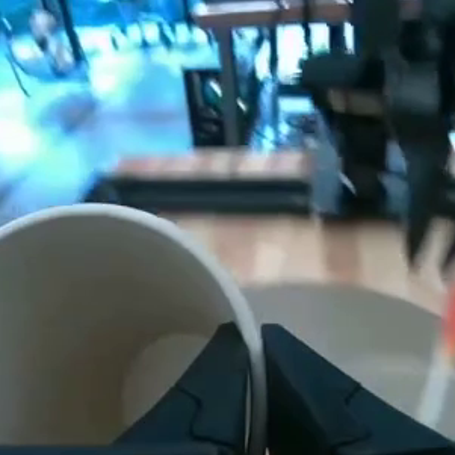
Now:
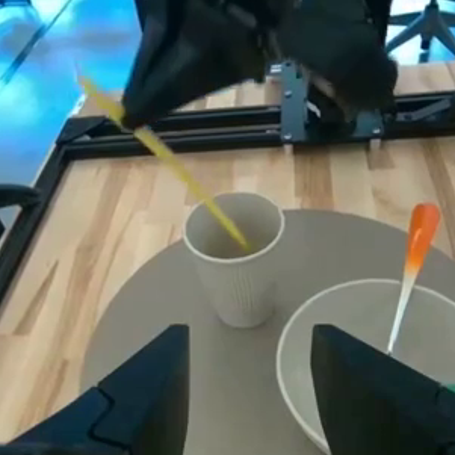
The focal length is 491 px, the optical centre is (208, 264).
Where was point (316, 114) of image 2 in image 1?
[350, 188]
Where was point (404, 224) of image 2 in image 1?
[438, 307]
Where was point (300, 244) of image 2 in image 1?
[322, 318]
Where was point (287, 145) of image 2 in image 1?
[317, 216]
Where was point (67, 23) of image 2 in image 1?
[120, 100]
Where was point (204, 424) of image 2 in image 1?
out of view
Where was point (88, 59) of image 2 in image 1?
[134, 133]
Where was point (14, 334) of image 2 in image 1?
hidden
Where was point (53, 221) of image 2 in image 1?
hidden
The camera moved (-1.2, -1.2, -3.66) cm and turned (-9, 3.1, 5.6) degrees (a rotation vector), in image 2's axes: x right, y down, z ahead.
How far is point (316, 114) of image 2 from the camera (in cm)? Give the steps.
Match in image 1: (350, 188)
Lens distortion: small
Without the rotation = (350, 188) rotated by (9, -3.1, -5.6) degrees = (315, 95)
Parallax in y = 95 - 114 = -19 px
Pixels from centre = 95 - 264 = -169 px
Depth = (focal length * move down - pixels from centre * move ahead) / parallax = (491 * (-1.2) - (-169) * (-3.66)) / (-19) = (-589.2 - 618.54) / (-19) = -1207.74 / (-19) = 63.6 cm
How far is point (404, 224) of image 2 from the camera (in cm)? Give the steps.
Match in image 1: (438, 307)
Lens distortion: small
Without the rotation = (438, 307) rotated by (9, -3.1, -5.6) degrees = (406, 209)
Parallax in y = 209 - 224 = -15 px
Pixels from centre = 209 - 264 = -55 px
Depth = (focal length * move down - pixels from centre * move ahead) / parallax = (491 * (-1.2) - (-55) * (-3.66)) / (-15) = (-589.2 - 201.3) / (-15) = -790.5 / (-15) = 52.7 cm
